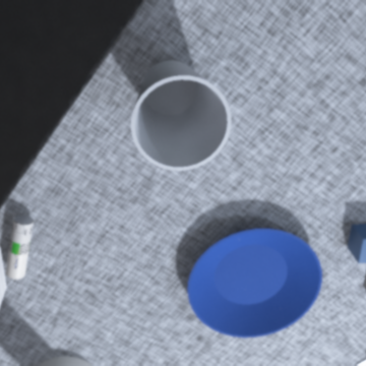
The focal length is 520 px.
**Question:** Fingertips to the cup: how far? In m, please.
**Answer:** ~0.39 m

